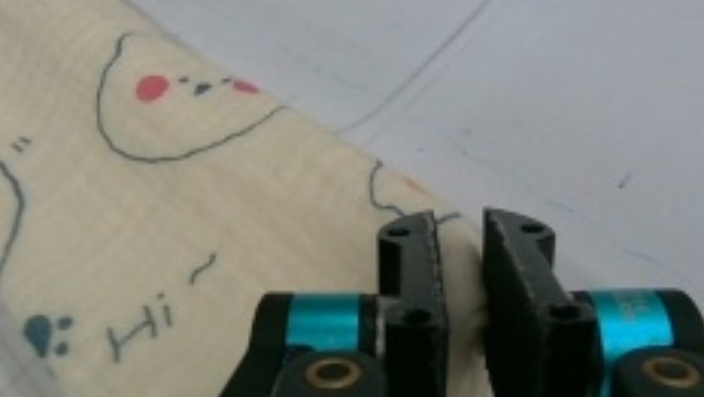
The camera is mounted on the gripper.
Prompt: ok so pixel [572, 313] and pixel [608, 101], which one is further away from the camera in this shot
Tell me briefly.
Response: Of pixel [572, 313] and pixel [608, 101], the more remote from the camera is pixel [608, 101].

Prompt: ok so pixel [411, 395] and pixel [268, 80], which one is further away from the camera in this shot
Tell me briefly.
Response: Of pixel [411, 395] and pixel [268, 80], the more remote from the camera is pixel [268, 80].

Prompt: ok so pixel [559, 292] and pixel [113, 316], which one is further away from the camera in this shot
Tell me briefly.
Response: Of pixel [559, 292] and pixel [113, 316], the more remote from the camera is pixel [113, 316].

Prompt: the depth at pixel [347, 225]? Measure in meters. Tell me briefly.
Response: Looking through the camera, pixel [347, 225] is about 0.127 m away.

